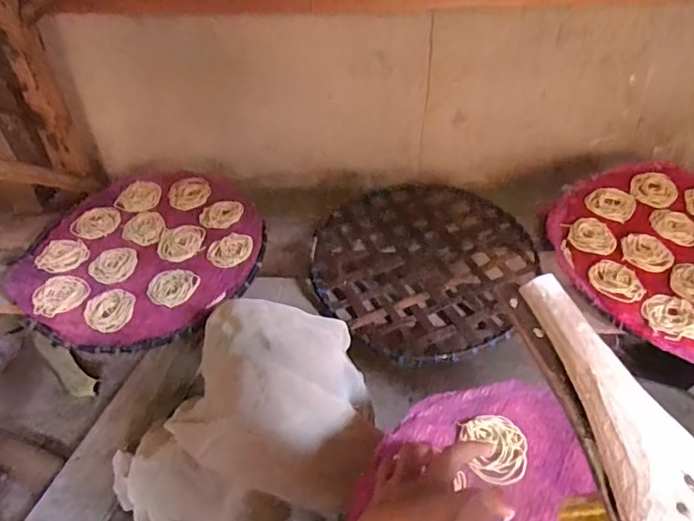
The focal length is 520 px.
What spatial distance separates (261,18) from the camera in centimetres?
95.0

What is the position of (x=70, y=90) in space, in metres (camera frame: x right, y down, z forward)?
(-0.572, -0.352, 1.072)

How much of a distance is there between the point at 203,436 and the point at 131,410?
0.53 meters

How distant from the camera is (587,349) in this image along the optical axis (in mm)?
320

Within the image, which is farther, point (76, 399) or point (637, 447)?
point (76, 399)

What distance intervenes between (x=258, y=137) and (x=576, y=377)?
0.96 m

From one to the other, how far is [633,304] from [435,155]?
0.50 metres

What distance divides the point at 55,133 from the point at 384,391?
80.1 centimetres

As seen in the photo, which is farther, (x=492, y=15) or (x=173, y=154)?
(x=173, y=154)

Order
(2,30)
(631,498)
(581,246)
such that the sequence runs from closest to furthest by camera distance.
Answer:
(631,498) < (581,246) < (2,30)

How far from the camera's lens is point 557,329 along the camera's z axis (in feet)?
1.08

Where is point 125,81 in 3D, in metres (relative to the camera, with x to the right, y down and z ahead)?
(-0.459, -0.371, 1.075)

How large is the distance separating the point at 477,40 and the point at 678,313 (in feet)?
1.83

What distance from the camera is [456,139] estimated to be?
3.430 ft

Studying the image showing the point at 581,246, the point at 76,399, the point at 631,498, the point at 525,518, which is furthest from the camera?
the point at 76,399

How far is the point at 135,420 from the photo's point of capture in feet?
3.36

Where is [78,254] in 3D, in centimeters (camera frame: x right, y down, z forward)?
(-41.6, -0.9, 80.5)

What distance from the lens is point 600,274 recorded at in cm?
74.6

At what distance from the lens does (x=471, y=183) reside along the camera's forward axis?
1.10 m

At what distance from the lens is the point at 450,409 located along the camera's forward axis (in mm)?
538

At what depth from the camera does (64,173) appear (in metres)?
1.01

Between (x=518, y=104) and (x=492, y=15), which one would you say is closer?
(x=492, y=15)

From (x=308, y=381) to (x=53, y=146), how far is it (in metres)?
0.75
